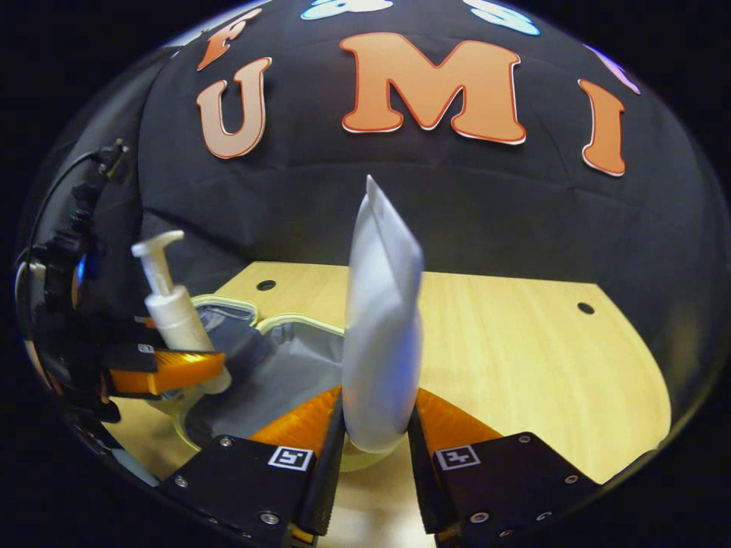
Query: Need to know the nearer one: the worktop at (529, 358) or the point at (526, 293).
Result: the worktop at (529, 358)
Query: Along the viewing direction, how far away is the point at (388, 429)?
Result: about 9.5 cm
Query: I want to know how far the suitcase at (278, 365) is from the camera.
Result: about 34.4 cm
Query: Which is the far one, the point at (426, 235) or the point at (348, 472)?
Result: the point at (426, 235)
